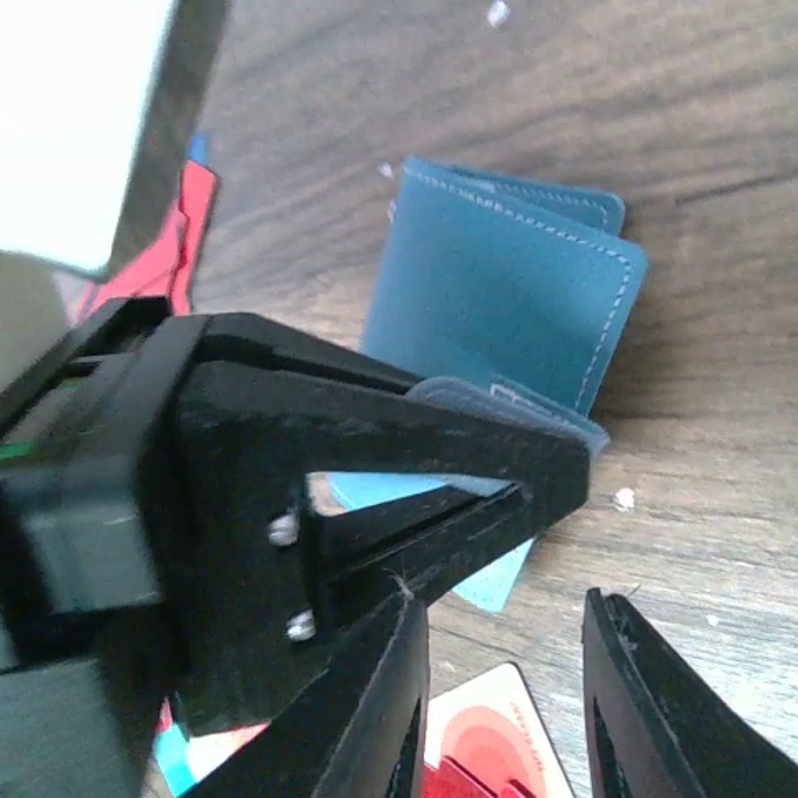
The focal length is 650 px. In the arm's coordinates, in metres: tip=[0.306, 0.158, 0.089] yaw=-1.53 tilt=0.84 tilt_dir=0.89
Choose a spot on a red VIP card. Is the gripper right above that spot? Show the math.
Red VIP card: pixel (487, 740)
Going straight down, the gripper lands at: (710, 564)
Offset right in the picture ≈ -0.070 m
Offset up in the picture ≈ -0.061 m
Picture right, in the arm's axes = (cos(yaw), sin(yaw)) = (cos(-1.53), sin(-1.53)) = (0.041, -0.999)
Picture up, in the arm's axes = (-sin(yaw), cos(yaw)) = (0.999, 0.041)
Move = offset right * picture right + offset up * picture up = -0.070 * (0.041, -0.999) + (-0.061) * (0.999, 0.041) = (-0.064, 0.067) m
Target = tip + move = (0.306, 0.158) + (-0.064, 0.067) = (0.242, 0.225) m
Distance to move = sqrt((-0.064)^2 + 0.067^2) = 0.093 m
Lined up (within 0.02 m)? 0.093 >= 0.02, so no
